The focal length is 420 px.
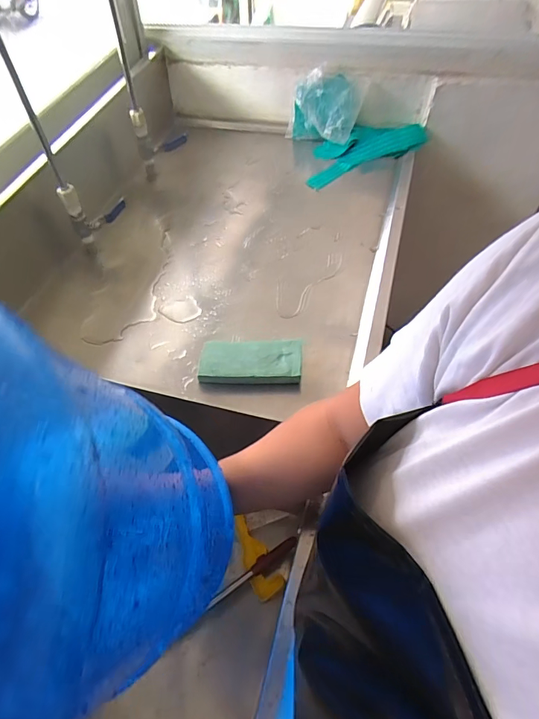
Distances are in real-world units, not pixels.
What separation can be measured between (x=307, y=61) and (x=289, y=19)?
1892 millimetres

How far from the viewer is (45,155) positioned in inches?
25.16

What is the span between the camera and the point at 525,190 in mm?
980

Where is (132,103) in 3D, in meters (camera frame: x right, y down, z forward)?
(-0.265, -0.476, 0.817)

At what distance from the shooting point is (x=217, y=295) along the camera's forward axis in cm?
70.8

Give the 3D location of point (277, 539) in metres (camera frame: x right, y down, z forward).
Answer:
(0.012, 0.359, 0.789)

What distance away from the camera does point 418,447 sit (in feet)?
0.712

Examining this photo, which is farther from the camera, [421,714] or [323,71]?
[323,71]

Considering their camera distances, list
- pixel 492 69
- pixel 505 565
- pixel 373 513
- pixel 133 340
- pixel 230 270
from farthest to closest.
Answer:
pixel 492 69 > pixel 230 270 > pixel 133 340 > pixel 373 513 > pixel 505 565

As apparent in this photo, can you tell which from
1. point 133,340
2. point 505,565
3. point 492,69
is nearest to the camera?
point 505,565

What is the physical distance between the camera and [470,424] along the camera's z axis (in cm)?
20.5

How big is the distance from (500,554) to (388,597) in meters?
0.059

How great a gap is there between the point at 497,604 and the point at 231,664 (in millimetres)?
703

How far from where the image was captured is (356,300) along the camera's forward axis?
27.27 inches

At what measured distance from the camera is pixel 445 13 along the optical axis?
135.9 cm

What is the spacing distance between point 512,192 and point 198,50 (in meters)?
0.749

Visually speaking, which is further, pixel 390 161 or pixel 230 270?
pixel 390 161

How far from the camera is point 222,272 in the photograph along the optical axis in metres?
0.736

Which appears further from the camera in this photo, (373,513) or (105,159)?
(105,159)

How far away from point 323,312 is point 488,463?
0.512 m

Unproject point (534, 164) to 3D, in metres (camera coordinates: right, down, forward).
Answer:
(0.546, -0.397, 0.941)

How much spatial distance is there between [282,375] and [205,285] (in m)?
0.236

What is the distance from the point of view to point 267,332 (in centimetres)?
66.1
